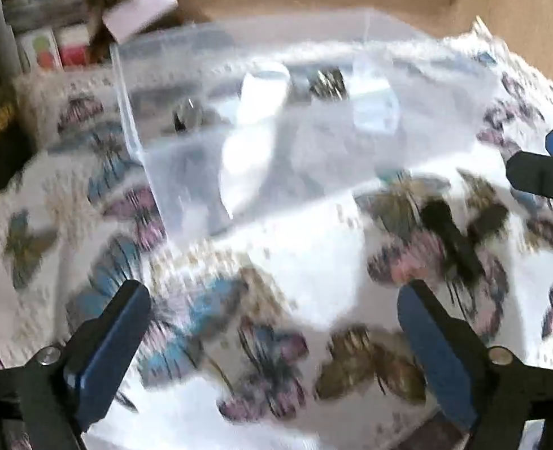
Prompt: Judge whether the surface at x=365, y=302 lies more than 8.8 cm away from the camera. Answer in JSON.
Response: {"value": true}

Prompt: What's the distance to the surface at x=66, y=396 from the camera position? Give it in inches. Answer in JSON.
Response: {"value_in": 2.5}

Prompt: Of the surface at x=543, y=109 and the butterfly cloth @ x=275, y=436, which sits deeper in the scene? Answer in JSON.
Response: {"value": "surface at x=543, y=109"}

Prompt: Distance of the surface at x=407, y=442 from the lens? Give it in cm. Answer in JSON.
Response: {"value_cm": 12.4}

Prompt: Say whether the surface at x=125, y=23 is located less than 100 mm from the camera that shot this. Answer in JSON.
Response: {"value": false}

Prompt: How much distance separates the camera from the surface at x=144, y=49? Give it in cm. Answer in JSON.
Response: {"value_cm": 23.8}

